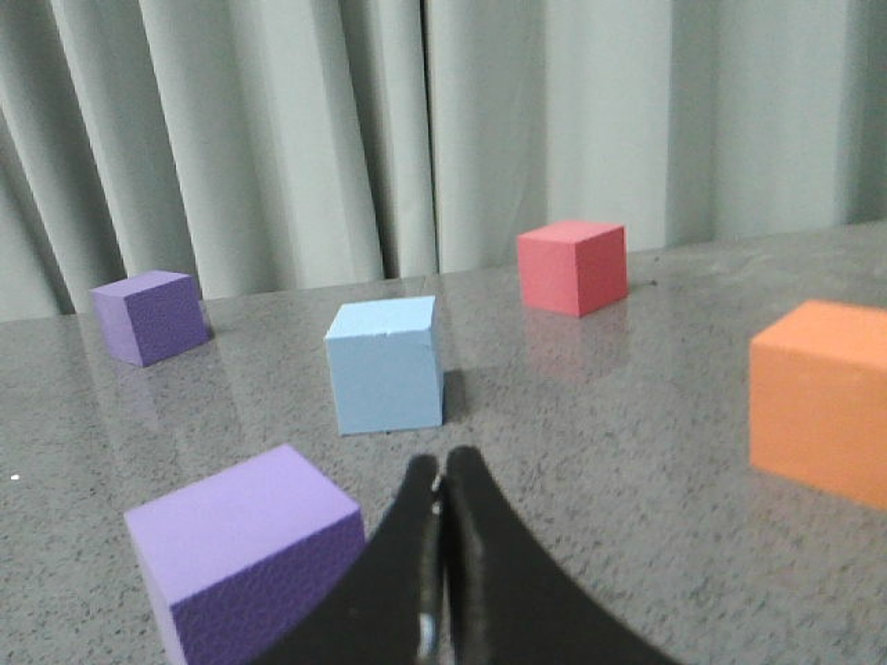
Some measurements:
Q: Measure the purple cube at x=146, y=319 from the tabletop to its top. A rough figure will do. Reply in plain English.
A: It's 6 cm tall.
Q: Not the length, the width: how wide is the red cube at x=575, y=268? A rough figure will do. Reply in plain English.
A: That'd be about 8 cm.
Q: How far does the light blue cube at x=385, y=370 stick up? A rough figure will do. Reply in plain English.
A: Its top is 6 cm up.
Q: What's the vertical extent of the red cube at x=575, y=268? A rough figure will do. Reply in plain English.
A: It's 6 cm tall.
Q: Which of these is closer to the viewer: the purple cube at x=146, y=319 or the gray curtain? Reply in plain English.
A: The purple cube, I think.
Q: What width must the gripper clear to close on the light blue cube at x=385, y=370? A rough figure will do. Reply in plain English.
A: It measures about 6 cm.
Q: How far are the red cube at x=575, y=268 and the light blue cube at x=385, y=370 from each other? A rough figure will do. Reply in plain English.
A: It's about 20 cm.
